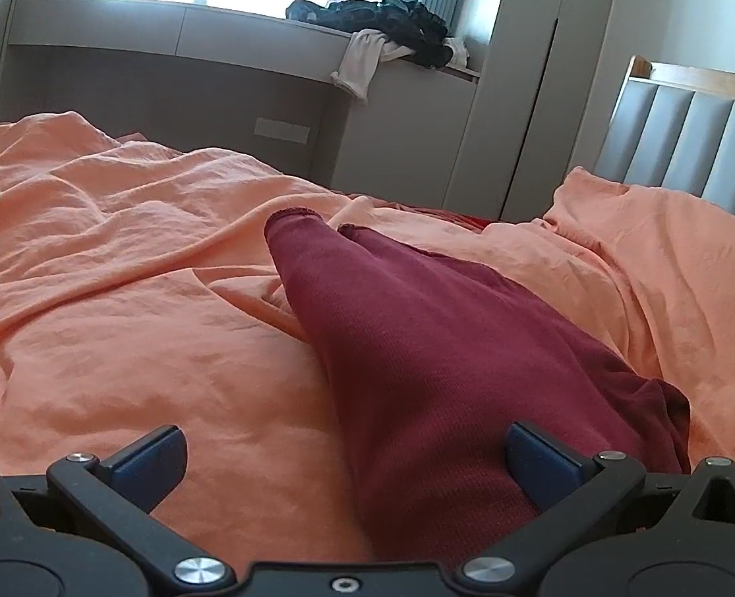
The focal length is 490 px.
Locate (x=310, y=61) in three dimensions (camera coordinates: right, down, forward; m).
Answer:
(-0.193, -0.830, 1.580)

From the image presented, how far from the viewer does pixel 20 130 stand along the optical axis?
1.750 ft

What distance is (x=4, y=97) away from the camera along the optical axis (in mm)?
1325

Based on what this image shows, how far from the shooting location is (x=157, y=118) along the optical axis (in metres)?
1.923

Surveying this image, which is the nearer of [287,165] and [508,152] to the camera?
[508,152]

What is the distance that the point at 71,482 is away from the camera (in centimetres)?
7.7

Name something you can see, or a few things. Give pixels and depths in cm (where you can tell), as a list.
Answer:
- dark red garment (440, 357)
- orange bed sheet (44, 278): 28.2 cm
- window bench (242, 41)

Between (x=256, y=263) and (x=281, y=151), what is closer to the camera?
(x=256, y=263)

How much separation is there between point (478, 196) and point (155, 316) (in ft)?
5.979

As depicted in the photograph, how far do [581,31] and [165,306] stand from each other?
2101 millimetres

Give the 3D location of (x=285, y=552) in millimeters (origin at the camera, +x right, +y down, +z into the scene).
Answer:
(-26, 82, 142)

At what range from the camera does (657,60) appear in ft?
4.842

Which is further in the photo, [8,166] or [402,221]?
[402,221]

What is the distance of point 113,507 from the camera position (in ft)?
0.237

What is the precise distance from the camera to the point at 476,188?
1.923 m

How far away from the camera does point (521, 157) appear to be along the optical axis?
75.10 inches

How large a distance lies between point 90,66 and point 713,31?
243.5cm

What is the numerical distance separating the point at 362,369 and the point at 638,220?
2.340 ft
